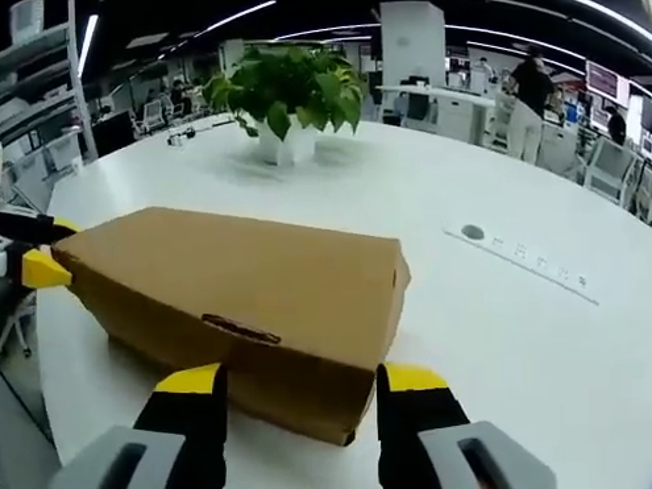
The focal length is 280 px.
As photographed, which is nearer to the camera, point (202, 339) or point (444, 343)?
point (202, 339)

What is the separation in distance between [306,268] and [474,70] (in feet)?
18.07

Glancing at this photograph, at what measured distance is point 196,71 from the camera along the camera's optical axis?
482.3 centimetres

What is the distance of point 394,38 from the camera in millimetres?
4216

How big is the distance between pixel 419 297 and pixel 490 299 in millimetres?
93

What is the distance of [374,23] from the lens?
4.30 metres

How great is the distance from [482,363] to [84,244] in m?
0.38

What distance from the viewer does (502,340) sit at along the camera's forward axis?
24.0 cm

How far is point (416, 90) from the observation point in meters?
2.87

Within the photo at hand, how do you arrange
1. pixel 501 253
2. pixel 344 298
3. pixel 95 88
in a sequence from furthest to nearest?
1. pixel 95 88
2. pixel 501 253
3. pixel 344 298

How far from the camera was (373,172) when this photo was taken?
598 mm

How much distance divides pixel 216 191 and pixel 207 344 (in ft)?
1.60

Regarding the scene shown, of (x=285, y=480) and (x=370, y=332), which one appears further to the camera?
(x=285, y=480)

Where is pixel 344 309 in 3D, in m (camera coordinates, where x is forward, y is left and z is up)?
(0.130, -0.009, -0.031)

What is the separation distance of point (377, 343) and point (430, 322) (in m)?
0.19

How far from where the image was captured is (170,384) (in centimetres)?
8.0

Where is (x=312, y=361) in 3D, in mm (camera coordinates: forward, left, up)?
(104, 5, -47)

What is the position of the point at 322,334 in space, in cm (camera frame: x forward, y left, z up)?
(11.4, 0.1, -3.8)

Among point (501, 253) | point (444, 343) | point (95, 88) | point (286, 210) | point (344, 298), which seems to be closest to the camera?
point (344, 298)

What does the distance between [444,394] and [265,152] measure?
0.67m

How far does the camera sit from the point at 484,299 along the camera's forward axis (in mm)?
289

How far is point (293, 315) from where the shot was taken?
12.4cm

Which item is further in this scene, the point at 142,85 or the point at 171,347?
the point at 142,85
